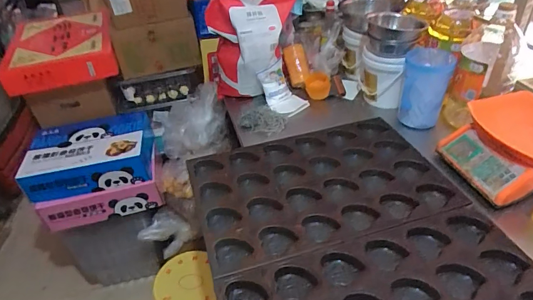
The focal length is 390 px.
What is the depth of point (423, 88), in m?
1.079
